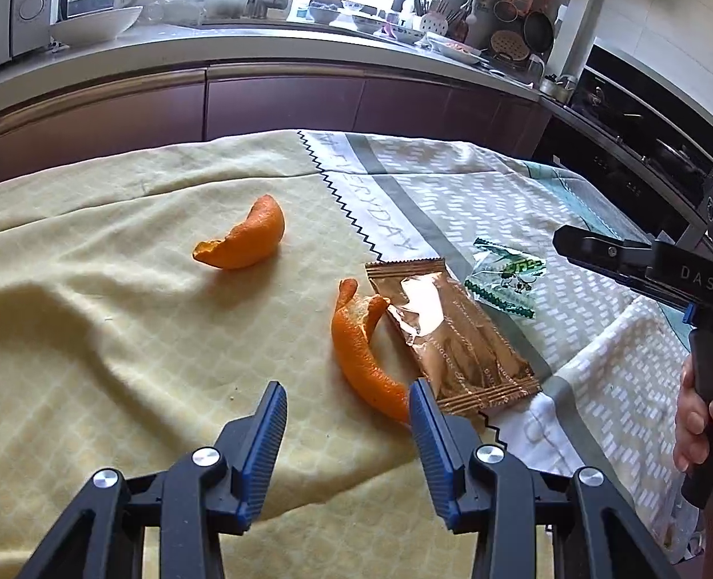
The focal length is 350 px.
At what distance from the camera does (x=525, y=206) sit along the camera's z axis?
364mm

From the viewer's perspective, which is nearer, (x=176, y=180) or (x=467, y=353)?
(x=467, y=353)

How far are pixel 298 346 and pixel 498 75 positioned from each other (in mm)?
1414

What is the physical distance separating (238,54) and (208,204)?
372 millimetres

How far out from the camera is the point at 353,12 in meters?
0.950

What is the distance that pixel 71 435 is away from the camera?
10.3cm

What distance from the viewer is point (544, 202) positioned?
40.5cm

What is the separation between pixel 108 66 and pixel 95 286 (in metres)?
0.384

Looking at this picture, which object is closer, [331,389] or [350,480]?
[350,480]

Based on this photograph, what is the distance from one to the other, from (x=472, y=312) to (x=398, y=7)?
1.633 m

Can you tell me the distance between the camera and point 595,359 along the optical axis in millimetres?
209

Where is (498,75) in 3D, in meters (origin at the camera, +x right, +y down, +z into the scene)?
(0.567, -0.848, 1.128)

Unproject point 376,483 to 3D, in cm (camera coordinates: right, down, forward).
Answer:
(0.9, 8.1, 13.1)

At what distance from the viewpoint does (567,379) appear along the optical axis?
19.2 cm

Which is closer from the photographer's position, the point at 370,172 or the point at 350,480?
the point at 350,480

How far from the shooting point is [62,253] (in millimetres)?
160

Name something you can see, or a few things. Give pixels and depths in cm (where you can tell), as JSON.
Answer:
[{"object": "copper foil wrapper", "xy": [449, 339], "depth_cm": 17.9}, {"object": "tablecloth", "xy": [58, 342], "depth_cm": 12.6}, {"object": "clear green-printed wrapper", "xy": [504, 279]}, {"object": "longer peel strip", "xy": [363, 356], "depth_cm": 15.6}, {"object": "curled orange peel", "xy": [243, 242], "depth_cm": 18.2}]

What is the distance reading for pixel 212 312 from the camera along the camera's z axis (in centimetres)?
17.0
